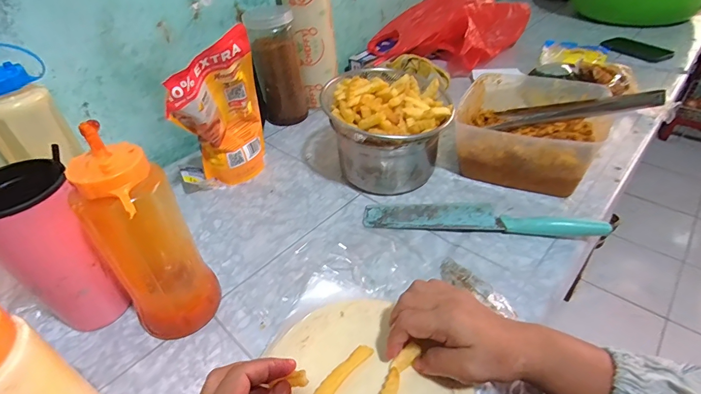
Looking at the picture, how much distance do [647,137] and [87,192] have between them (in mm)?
809

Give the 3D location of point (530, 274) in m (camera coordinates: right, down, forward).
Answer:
(0.214, 0.092, 0.448)

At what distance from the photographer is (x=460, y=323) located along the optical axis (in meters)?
0.309

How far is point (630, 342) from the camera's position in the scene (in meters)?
1.183

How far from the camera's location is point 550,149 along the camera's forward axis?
1.689 ft

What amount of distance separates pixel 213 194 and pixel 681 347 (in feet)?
4.642

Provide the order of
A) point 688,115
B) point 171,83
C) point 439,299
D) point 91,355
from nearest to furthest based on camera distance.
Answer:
point 439,299
point 91,355
point 171,83
point 688,115

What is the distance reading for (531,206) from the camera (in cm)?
53.7

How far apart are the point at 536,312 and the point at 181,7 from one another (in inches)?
26.33

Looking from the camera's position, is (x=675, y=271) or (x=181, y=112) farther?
(x=675, y=271)

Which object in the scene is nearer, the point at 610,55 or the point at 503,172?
the point at 503,172

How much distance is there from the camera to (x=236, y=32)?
0.481 m

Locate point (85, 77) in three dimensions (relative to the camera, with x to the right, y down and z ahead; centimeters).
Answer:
(-38.8, -17.5, 55.2)

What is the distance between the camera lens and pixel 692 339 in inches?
45.03

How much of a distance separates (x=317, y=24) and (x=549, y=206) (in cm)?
51.3

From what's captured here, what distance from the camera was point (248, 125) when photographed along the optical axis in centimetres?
61.6

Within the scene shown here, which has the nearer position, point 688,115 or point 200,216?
point 200,216

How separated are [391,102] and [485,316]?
0.334 meters

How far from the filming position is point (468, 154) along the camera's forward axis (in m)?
0.571

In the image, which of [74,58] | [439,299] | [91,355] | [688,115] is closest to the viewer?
[439,299]

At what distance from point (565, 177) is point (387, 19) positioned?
0.669 metres

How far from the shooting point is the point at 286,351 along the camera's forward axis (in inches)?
14.22

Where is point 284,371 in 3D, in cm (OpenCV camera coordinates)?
(-5.0, 13.1, 28.3)
